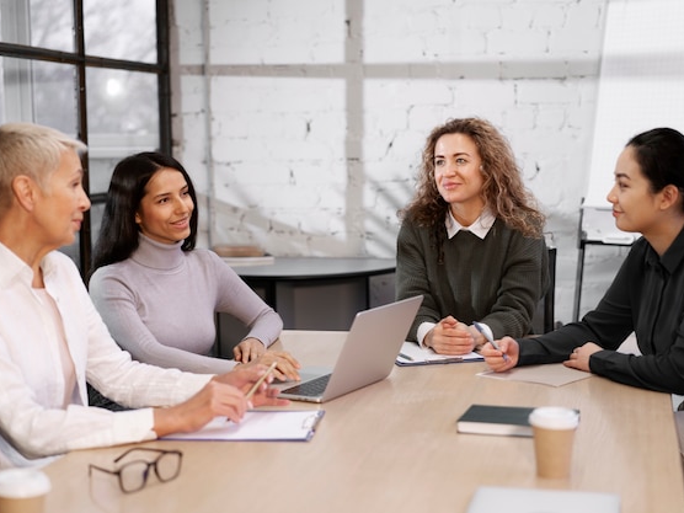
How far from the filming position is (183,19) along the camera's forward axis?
15.3 ft

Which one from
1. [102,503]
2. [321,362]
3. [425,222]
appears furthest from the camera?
[425,222]

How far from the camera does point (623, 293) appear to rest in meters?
2.52

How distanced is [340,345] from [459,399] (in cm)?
62

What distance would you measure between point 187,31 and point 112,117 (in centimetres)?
68

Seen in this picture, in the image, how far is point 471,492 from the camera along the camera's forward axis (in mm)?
1519

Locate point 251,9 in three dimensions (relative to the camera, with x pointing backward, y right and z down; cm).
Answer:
(-457, -41, -113)

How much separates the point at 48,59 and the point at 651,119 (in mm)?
2361

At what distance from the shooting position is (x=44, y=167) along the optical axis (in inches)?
74.1

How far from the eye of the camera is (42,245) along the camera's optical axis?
1.94 meters

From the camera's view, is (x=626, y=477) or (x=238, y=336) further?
(x=238, y=336)

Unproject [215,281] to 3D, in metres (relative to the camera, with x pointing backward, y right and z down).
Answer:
(-2.78, -0.35, 0.07)

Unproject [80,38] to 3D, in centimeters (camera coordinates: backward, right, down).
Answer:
(-392, -103, -85)

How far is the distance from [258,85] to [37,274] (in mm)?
2731

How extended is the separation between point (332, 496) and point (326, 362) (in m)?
0.92

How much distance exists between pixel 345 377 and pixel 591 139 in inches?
103

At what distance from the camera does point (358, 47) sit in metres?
4.49

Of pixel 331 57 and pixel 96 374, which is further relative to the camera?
pixel 331 57

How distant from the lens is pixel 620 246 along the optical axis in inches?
166

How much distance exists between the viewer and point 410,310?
2.20 m

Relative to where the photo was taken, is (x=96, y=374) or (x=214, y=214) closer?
(x=96, y=374)

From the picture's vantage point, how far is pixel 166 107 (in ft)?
15.4

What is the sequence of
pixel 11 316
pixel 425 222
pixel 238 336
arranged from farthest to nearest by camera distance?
pixel 238 336
pixel 425 222
pixel 11 316
